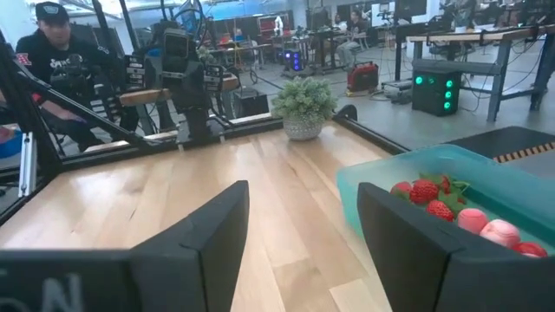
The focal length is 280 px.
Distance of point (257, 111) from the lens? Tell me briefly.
About 2734 mm from the camera.
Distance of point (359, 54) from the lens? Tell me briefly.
About 5223 mm from the camera.
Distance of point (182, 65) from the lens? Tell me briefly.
About 559 mm from the camera.
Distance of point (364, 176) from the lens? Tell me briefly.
About 383 mm from the camera.
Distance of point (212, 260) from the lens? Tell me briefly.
About 66 mm from the camera.
